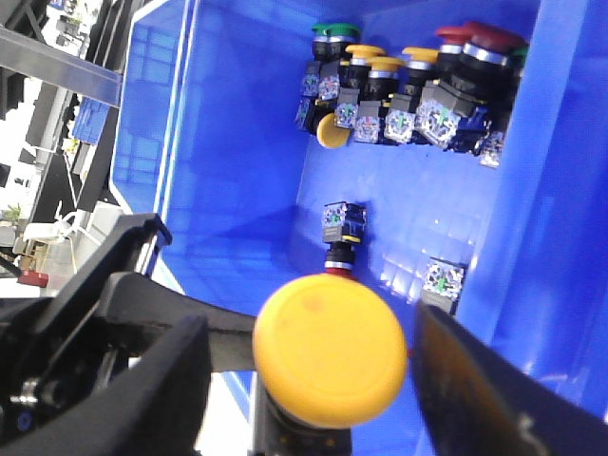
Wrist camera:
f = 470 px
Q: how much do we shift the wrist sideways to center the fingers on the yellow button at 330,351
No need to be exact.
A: 4 millimeters to the right
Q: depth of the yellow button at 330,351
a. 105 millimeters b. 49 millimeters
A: a
